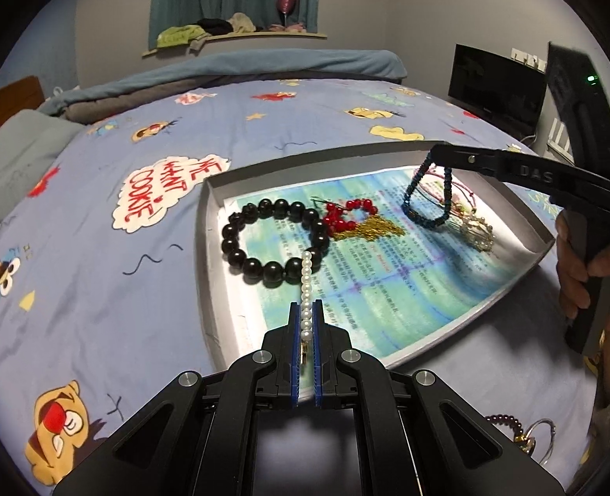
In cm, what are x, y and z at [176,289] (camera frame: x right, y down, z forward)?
(-9.1, 2.9, 15.1)

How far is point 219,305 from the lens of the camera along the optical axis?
138 millimetres

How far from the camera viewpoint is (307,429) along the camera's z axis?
0.095 metres

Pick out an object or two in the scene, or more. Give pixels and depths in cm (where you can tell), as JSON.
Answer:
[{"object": "bed", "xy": [112, 290], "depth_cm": 14.4}, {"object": "tray", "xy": [208, 243], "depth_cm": 16.6}, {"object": "blue bracelet", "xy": [426, 203]}, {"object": "pearl string", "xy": [305, 282]}]

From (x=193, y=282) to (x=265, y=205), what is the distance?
0.089 m

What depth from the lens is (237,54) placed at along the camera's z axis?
75.8 cm

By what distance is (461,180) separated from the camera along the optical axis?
0.247 m

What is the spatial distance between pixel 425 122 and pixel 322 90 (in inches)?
14.27

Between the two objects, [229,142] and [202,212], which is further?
[229,142]

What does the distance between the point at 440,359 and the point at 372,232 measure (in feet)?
0.373

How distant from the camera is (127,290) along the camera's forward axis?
146 millimetres

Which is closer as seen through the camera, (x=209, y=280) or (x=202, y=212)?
(x=209, y=280)

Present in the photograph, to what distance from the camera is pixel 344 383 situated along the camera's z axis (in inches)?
2.59

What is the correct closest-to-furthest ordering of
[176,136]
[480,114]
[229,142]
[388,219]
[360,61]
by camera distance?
[388,219]
[229,142]
[176,136]
[360,61]
[480,114]

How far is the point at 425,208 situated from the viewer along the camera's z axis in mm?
215

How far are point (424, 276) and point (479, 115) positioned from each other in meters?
1.680

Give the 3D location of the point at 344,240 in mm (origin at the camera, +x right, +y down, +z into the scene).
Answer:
(31, -6, 187)

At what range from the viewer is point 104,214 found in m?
0.207
